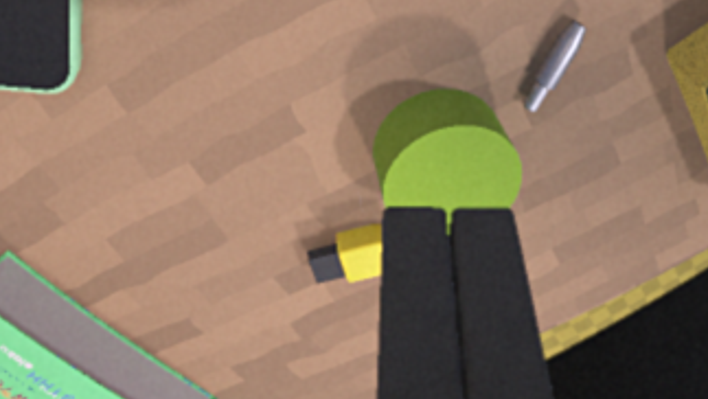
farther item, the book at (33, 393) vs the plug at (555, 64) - the book
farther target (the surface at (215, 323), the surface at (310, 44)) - the surface at (215, 323)
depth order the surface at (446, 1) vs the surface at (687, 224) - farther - the surface at (687, 224)
